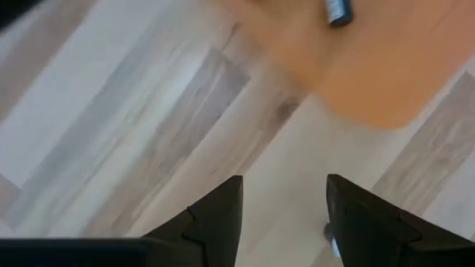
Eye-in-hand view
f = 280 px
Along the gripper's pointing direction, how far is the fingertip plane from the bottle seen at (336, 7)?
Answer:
Approximately 12.6 centimetres.
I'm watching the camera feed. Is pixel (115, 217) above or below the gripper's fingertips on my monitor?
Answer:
Below.
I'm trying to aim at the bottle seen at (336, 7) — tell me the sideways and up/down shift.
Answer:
Right 4.4 centimetres, then up 7.9 centimetres.
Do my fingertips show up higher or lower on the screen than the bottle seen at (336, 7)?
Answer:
Lower.
